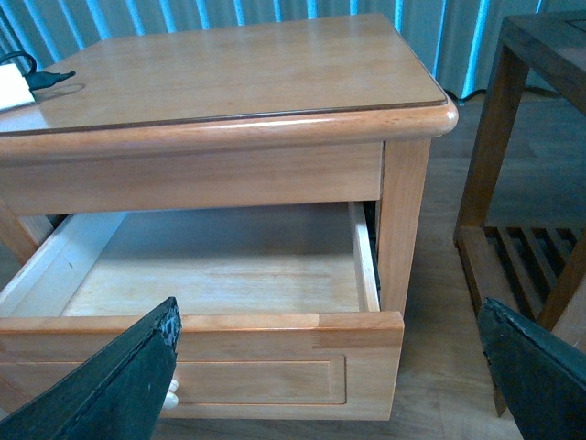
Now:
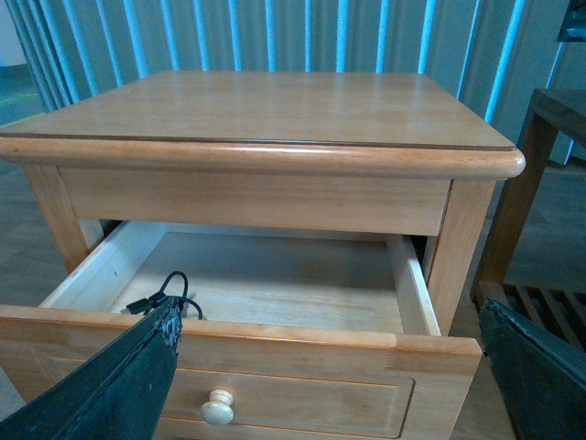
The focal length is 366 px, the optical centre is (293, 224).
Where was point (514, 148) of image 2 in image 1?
[445, 101]
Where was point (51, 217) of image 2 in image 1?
out of view
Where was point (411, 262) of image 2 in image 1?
[359, 228]
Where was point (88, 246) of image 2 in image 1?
[35, 240]
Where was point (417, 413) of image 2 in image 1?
[356, 382]
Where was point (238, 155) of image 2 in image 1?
[153, 139]
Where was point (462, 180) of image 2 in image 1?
[395, 140]
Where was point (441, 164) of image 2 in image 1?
[367, 127]
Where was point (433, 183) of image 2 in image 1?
[365, 147]
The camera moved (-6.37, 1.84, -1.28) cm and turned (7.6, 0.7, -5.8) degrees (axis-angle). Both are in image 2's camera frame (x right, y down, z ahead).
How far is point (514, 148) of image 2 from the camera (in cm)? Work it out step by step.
In image 1: (445, 101)
Lens distortion: small
Without the rotation = (445, 101) rotated by (-7.6, -0.7, 5.8) degrees = (444, 168)
Disparity in x = 444 − 514 = -70 px
Pixels from centre = 444 − 293 = 151 px
Depth = (focal length × move right − pixels from centre × move ahead) ÷ disparity = (366 × (-6.37) − 151 × (-1.28)) ÷ (-70) = (-2331.42 − (-193.28)) ÷ (-70) = -2138.14 ÷ (-70) = 30.5 cm
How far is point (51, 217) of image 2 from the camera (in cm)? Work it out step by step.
In image 1: out of view, so can't triangulate
Depth ≈ 38.4 cm
